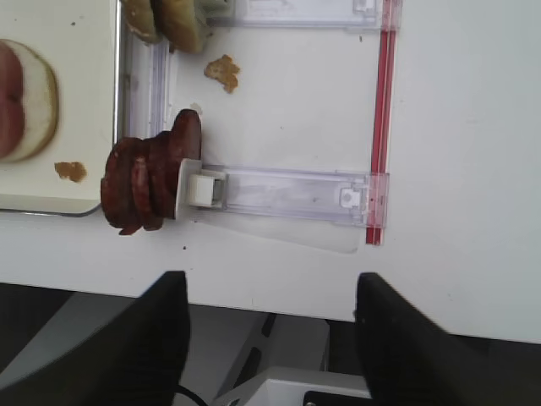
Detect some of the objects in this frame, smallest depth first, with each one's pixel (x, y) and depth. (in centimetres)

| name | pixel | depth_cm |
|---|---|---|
| bread bun | [139, 14] | 22.9 |
| bread bun | [183, 22] | 24.1 |
| red sausage slice | [119, 209] | 24.8 |
| red sausage slice | [139, 172] | 25.2 |
| red sausage slice | [184, 140] | 25.4 |
| red sausage slice | [162, 200] | 25.9 |
| white tray | [304, 99] | 29.4 |
| brown crumb | [223, 70] | 29.9 |
| red sausage slice | [12, 112] | 30.0 |
| bread bun | [39, 101] | 30.6 |
| white tray | [78, 38] | 31.2 |
| brown crumb | [75, 172] | 31.6 |

